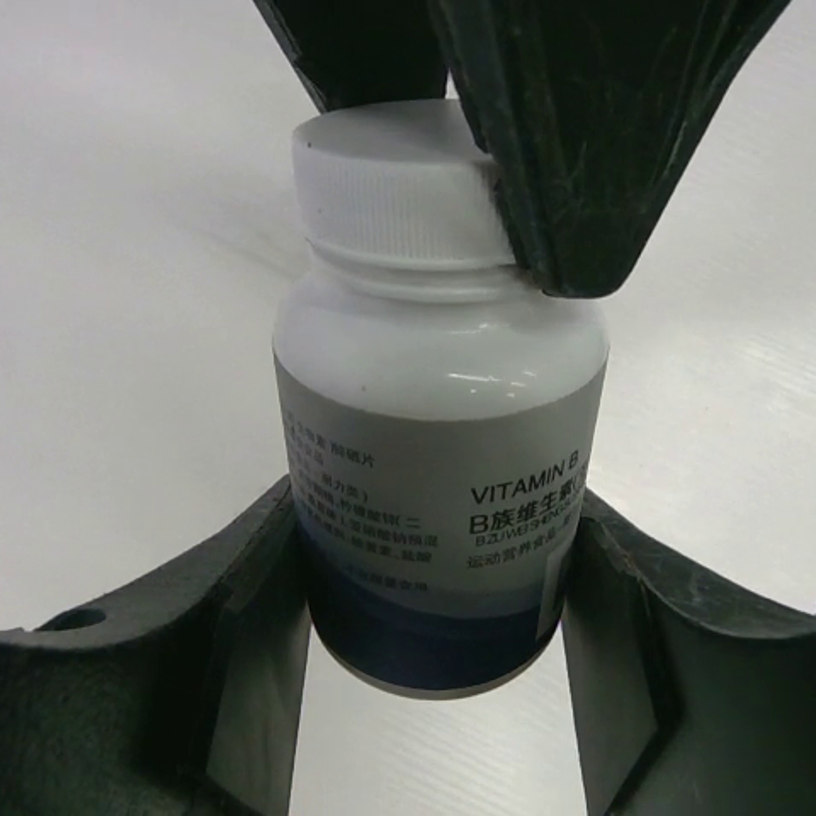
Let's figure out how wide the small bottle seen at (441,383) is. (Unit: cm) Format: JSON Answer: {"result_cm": 4.7}
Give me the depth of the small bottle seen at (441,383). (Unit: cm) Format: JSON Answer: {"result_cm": 8.3}
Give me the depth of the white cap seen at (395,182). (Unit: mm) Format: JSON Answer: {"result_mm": 75}
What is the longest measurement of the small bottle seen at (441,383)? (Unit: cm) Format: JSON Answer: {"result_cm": 9.4}
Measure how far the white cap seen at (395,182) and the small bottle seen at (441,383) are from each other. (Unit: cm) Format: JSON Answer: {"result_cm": 2.4}
